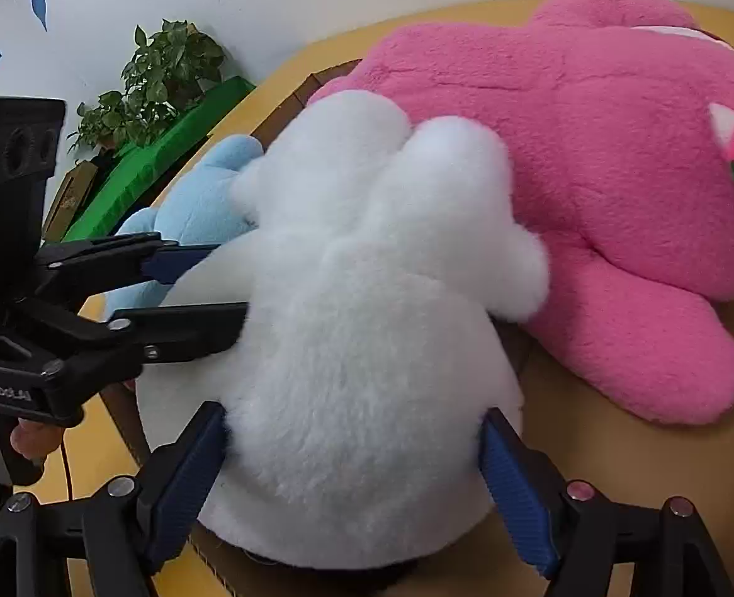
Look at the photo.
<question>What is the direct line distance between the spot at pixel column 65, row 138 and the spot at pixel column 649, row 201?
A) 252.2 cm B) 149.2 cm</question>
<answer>A</answer>
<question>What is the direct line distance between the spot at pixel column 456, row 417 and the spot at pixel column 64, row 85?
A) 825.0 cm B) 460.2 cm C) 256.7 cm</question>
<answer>C</answer>
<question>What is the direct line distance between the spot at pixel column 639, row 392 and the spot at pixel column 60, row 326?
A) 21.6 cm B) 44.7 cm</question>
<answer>A</answer>
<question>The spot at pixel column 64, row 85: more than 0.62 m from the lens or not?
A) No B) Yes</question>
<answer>B</answer>
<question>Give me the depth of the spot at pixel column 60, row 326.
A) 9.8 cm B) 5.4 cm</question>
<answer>A</answer>
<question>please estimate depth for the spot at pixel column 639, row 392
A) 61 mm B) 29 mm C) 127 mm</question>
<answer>C</answer>
